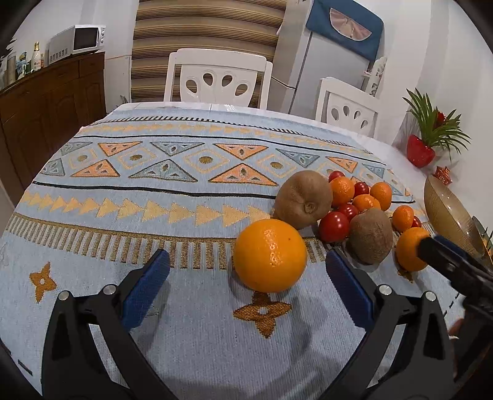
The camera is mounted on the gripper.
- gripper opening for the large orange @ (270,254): 5.2 centimeters
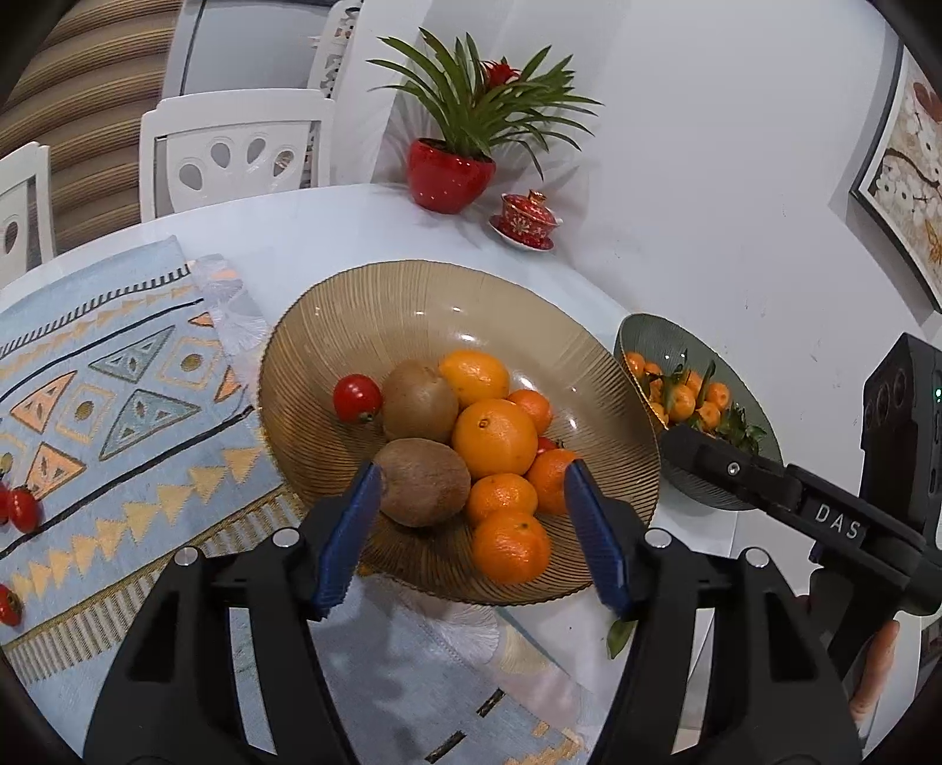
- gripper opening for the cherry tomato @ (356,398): 3.3 centimeters
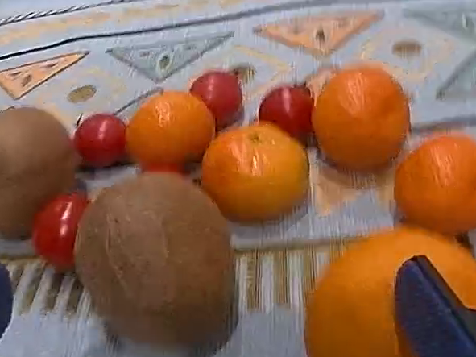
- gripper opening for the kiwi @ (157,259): 5.5 centimeters
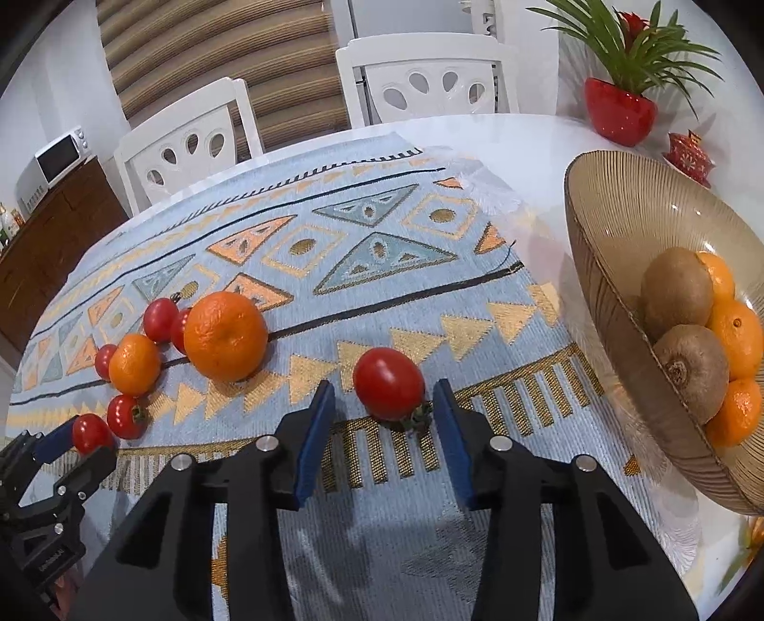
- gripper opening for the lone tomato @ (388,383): 3.0 centimeters
